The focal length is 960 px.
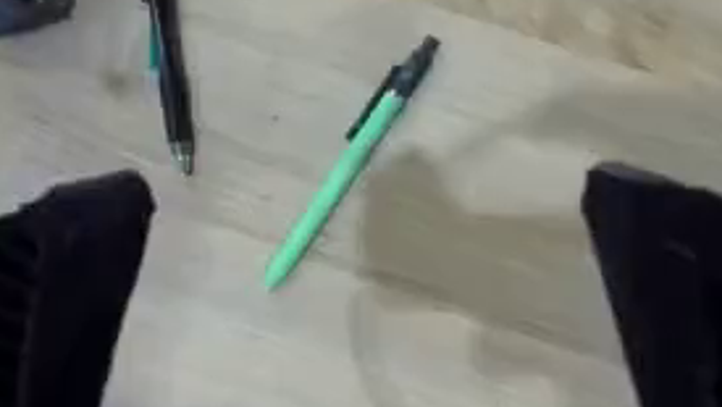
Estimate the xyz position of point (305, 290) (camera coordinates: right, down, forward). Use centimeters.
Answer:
(-2.7, 4.2, 47.4)

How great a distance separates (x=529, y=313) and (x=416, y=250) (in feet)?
0.200

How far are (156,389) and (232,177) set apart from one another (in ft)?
0.369

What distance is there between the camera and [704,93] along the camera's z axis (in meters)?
0.446

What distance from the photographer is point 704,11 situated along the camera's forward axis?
444 mm

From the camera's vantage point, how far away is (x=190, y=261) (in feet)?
1.577

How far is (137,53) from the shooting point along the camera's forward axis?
18.82 inches

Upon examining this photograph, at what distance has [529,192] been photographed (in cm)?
45.9

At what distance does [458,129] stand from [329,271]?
0.093m

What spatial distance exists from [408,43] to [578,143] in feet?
0.309

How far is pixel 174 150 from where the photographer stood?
0.473 m

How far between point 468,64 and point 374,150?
62 mm

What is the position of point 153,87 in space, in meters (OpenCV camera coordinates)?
(-0.104, -0.058, 0.478)

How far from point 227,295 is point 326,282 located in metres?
0.050

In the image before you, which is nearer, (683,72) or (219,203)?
(683,72)

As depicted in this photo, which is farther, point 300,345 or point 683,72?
point 300,345

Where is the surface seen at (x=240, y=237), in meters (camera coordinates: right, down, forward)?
(-0.060, 0.016, 0.477)

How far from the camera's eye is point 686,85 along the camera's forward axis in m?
0.447

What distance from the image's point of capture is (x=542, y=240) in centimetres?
45.9

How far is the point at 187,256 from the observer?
1.577 ft
